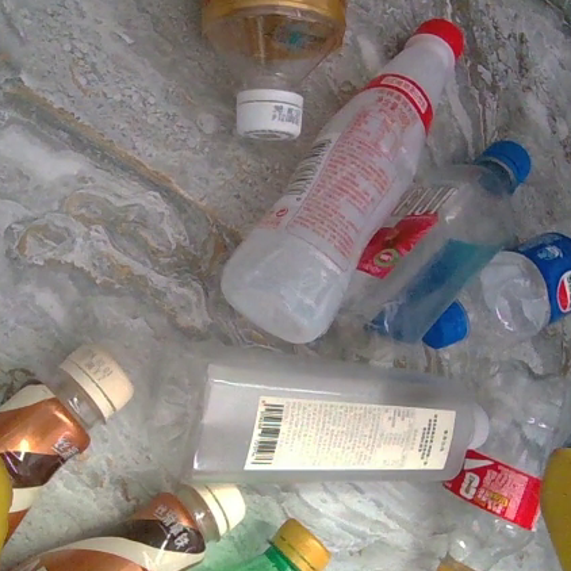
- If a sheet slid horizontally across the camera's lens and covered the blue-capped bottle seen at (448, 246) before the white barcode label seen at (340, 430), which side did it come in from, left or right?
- right
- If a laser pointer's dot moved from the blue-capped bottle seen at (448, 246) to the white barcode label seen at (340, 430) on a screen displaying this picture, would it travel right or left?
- left
